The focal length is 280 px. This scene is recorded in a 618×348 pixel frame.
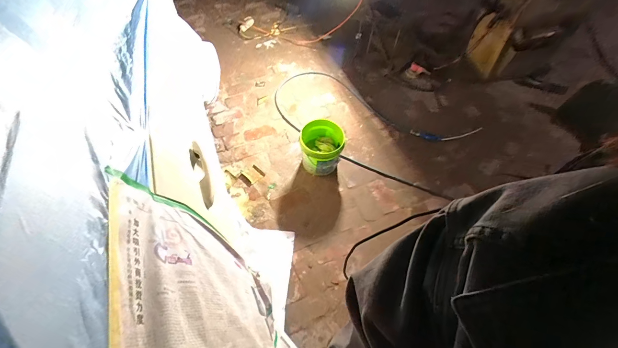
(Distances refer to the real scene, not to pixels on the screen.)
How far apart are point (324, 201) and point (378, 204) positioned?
1.051 ft

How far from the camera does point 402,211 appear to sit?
1625mm

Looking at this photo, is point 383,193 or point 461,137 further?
point 461,137

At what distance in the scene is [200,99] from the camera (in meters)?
1.72

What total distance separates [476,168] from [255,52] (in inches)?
70.92

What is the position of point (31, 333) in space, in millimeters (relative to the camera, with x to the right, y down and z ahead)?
(-229, 132, 235)

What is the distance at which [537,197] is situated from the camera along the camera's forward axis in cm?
20.5

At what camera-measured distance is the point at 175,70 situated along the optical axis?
161.4cm

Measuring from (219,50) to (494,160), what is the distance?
2.18 m

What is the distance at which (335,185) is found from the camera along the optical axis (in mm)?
1666

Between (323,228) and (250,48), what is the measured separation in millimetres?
1401

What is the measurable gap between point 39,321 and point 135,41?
1.818 feet

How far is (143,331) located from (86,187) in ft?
0.63

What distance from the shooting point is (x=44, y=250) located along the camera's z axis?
27.3 centimetres

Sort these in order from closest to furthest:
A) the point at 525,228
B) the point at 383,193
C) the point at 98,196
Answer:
the point at 525,228
the point at 98,196
the point at 383,193

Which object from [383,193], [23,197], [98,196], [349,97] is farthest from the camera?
[349,97]

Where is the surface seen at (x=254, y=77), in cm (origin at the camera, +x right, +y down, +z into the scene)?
(-36.4, -64.6, 190.0)

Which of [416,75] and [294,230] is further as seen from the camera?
[416,75]

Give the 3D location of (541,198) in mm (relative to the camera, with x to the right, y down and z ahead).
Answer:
(165, 17, 202)

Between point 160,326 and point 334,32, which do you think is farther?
point 334,32

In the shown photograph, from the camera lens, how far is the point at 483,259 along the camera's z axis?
20.4cm

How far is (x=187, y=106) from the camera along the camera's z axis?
66.04 inches

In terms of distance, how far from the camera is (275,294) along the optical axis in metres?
1.33
